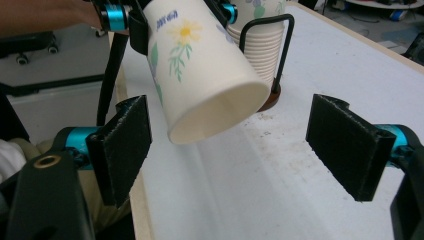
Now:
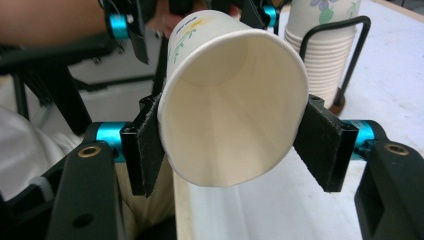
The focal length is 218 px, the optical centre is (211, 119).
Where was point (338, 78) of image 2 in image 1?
[273, 68]
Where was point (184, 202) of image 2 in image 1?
[139, 191]
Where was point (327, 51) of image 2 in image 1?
[262, 43]
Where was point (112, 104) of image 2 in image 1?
[47, 109]
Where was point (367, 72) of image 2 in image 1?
[297, 66]
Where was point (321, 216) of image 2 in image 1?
[265, 186]
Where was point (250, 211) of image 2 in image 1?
[204, 190]
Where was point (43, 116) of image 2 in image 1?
out of view
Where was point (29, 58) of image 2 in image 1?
out of view
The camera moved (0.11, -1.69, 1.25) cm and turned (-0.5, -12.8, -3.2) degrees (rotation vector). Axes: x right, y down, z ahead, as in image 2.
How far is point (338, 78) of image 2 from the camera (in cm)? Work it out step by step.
In image 1: (273, 68)
Lens distortion: small
With the camera's turn undone = (273, 68) rotated by (0.5, 12.8, 3.2) degrees = (334, 66)
Shift in y = 66 - 78 = -12 px
Pixels from centre = 66 - 119 = -53 px
Depth = (focal length · move down - pixels from centre · move ahead) / shift = (218 · (-1.69) - (-53) · 1.25) / (-12) = (-368.42 - (-66.25)) / (-12) = -302.17 / (-12) = 25.2 cm
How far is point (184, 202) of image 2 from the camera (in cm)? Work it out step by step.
In image 1: (139, 191)
Lens distortion: small
With the camera's turn undone = (139, 191) rotated by (0.5, 12.8, 3.2) degrees = (187, 183)
Shift in y = 183 - 202 = -19 px
Pixels from centre = 183 - 119 = 64 px
Depth = (focal length · move down - pixels from centre · move ahead) / shift = (218 · (-1.69) - 64 · 1.25) / (-19) = (-368.42 - 80) / (-19) = -448.42 / (-19) = 23.6 cm
